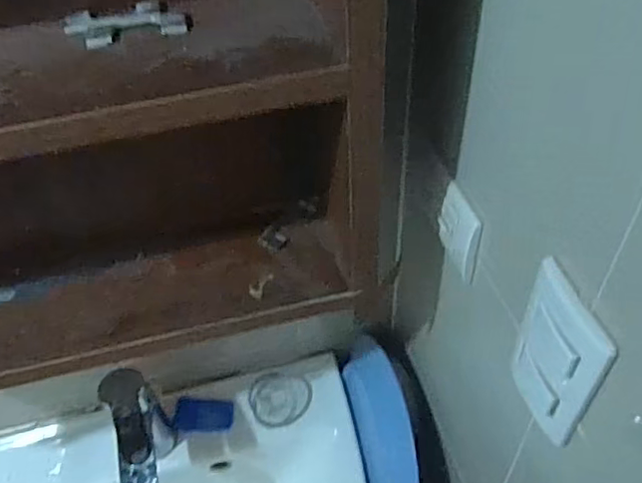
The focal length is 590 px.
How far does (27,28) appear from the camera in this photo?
0.394 metres

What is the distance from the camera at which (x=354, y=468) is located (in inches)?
27.87

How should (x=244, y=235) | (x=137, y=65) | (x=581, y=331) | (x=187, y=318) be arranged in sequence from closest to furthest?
(x=581, y=331) → (x=137, y=65) → (x=187, y=318) → (x=244, y=235)

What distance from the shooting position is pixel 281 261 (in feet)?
1.687

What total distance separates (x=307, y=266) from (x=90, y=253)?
0.214m

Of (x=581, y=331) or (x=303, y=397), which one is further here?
(x=303, y=397)

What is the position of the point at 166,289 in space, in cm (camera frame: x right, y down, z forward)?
(-13.2, 4.2, 50.4)

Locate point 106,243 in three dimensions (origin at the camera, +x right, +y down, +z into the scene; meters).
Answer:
(-0.204, 0.002, 0.557)

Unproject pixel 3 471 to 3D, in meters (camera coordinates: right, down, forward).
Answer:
(-0.384, 0.278, 0.709)

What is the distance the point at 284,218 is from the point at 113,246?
0.166 meters

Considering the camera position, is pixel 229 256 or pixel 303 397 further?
pixel 303 397

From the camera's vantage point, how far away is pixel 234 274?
0.509 meters

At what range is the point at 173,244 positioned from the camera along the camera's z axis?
1.837 ft

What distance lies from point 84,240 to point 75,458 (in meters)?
0.369

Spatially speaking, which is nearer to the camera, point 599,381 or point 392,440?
point 599,381

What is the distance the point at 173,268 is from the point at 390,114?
0.252m

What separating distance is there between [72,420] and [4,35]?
1.807 feet

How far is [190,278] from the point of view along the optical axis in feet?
1.672

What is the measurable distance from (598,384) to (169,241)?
1.277 feet

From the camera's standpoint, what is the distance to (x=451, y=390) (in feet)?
2.112

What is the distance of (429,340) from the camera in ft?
2.193

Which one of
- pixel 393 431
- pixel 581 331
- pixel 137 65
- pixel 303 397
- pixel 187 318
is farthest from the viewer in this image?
pixel 303 397

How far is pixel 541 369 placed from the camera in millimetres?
363
